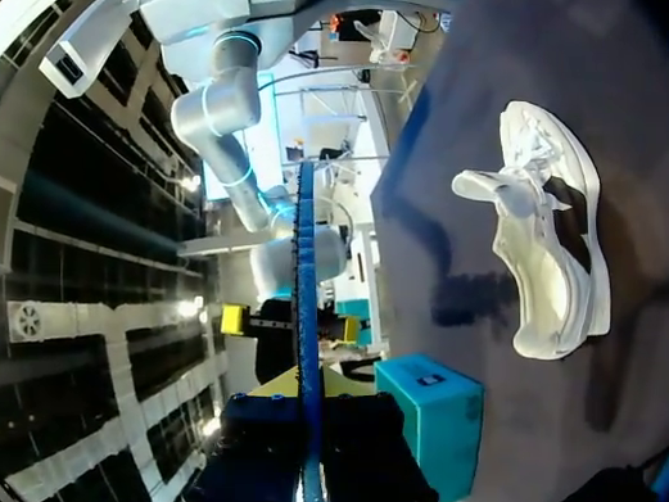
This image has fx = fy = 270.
For this image, is the table @ (484, 103) less than 0.5 feet away from the camera?
[A] No
[B] Yes
Answer: A
In this picture, how far from the camera is pixel (118, 203)?
[A] 11.9 feet
[B] 6.9 feet
Answer: A
Given 10 feet, is pixel (157, 347) nearer the camera than that?
[A] Yes
[B] No
Answer: B
Less than 4 feet between the lens and pixel (351, 48)?
[A] Yes
[B] No
Answer: B
What distance is pixel (411, 104) from the camera at?
[A] 7.0 feet
[B] 3.8 feet
Answer: A
What's farther from the viewpoint: pixel (285, 258) or pixel (176, 317)?
[A] pixel (176, 317)
[B] pixel (285, 258)
Answer: A
What distance separates pixel (360, 302) from the camera?
[A] 2.9 feet
[B] 5.5 feet
[C] 10.2 feet
Answer: B
Kindly provide the distance between pixel (360, 302) and the table @ (484, 103).
[A] 2.1 feet
[B] 3.1 feet
[C] 4.7 feet
[D] 1.4 feet
Answer: C
